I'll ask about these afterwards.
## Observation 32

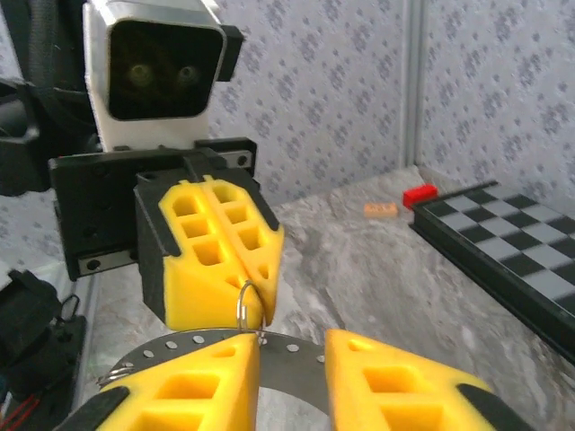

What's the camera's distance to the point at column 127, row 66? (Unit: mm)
Maybe 125 millimeters.

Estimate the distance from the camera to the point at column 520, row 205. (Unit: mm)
Maybe 563 millimeters.

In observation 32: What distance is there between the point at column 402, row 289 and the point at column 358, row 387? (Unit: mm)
Roughly 463 millimeters in a straight line.

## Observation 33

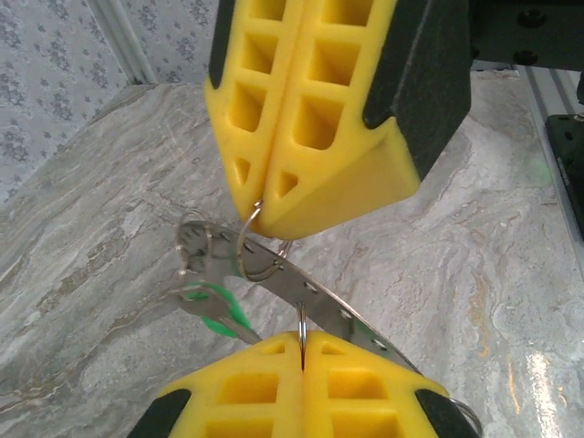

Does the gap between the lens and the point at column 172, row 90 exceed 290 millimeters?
Yes.

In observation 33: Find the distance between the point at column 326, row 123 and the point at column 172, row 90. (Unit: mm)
Approximately 681 millimeters.

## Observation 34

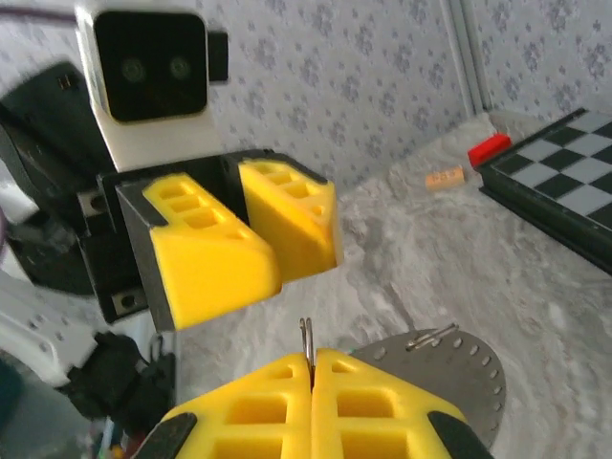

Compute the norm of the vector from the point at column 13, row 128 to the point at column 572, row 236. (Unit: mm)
That's roughly 507 millimeters.

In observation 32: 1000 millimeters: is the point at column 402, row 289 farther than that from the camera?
No.

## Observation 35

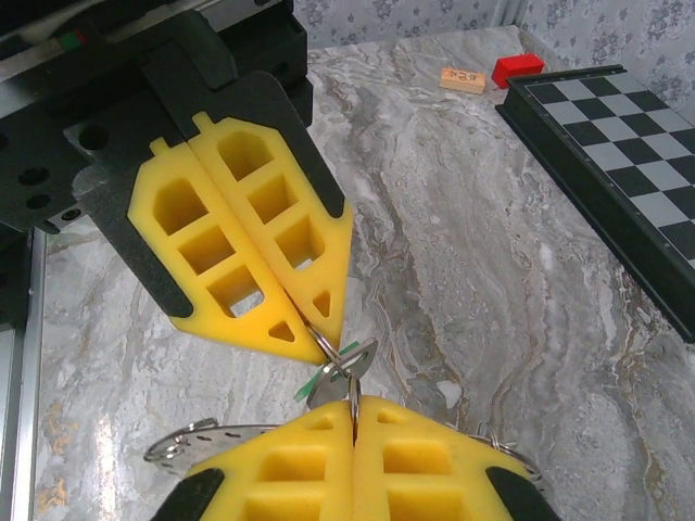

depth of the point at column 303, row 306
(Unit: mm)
It's about 105 millimeters away.

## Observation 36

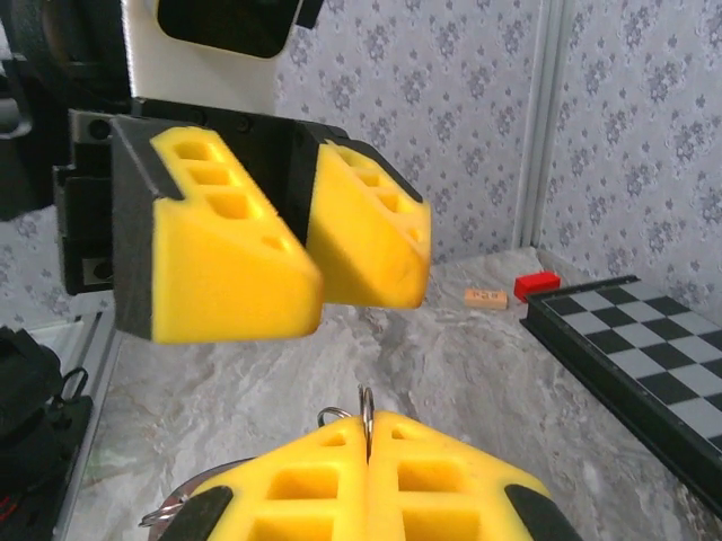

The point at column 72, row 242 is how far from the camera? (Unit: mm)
Approximately 134 millimeters.

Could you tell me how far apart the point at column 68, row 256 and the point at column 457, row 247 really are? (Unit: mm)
I'd say 764 millimeters.

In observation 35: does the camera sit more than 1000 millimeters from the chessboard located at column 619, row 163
No.

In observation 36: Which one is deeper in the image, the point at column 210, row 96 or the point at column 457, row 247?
The point at column 457, row 247 is farther.

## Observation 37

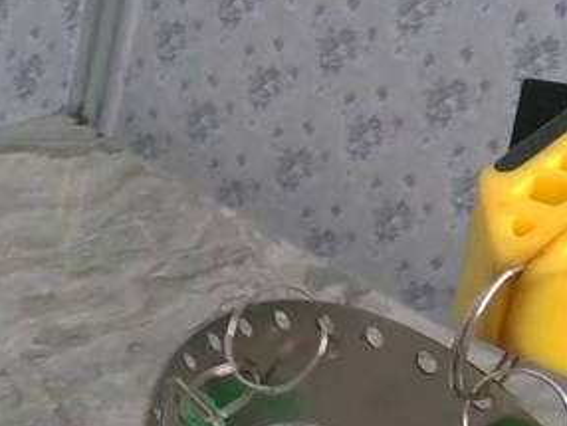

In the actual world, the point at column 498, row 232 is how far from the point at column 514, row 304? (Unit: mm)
~15 millimeters

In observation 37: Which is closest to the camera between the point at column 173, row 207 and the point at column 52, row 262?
the point at column 52, row 262

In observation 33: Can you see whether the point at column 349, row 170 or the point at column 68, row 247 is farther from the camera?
The farther one is the point at column 68, row 247.

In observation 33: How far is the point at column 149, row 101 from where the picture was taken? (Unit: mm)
About 662 millimeters from the camera.

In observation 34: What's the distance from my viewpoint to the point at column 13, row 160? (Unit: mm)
The depth is 207 millimeters.

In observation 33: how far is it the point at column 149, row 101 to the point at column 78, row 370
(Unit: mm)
Close to 500 millimeters.

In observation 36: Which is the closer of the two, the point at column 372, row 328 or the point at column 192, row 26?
Going with the point at column 192, row 26.

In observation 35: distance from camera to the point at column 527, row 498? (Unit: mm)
56 millimeters or so.

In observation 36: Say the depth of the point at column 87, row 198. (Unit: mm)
Somewhere near 130 millimeters.

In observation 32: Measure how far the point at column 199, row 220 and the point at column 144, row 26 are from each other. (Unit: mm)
They're about 70 millimeters apart.

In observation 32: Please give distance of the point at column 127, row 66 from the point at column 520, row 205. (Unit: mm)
I get 617 millimeters.

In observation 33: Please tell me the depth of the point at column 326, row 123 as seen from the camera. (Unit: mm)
About 80 millimeters from the camera.

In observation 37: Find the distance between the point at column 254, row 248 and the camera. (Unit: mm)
It's 709 millimeters away.

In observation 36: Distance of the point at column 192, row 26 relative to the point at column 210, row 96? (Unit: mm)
Close to 21 millimeters.

